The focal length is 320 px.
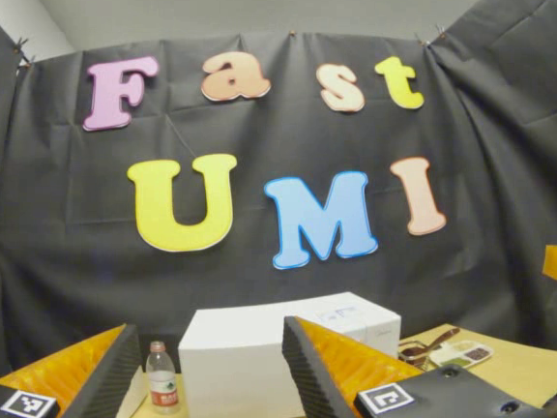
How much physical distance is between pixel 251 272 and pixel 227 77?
0.83 metres

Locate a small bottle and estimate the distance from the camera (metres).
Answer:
(162, 379), 0.576 metres

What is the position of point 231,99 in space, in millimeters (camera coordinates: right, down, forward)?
(-162, -464, 1077)

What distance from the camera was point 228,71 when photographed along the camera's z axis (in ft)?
3.66

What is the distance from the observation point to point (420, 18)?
2340 millimetres

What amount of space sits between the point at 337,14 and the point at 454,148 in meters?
2.07

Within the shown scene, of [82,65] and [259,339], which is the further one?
[82,65]

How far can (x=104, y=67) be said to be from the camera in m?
1.02

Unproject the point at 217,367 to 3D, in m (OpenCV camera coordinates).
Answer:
(-0.097, 0.347, 0.515)

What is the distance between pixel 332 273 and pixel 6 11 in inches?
106.14

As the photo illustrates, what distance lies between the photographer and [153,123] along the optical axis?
1.00 metres

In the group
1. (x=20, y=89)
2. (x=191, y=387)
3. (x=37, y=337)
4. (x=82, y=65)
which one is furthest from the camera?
(x=82, y=65)

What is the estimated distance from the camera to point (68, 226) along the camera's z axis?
2.656 feet

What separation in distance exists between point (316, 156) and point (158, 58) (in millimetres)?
806

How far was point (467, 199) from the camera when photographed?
1.13 metres

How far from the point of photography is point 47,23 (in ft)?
5.43

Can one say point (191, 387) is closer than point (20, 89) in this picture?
Yes

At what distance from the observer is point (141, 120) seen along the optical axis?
3.258 ft
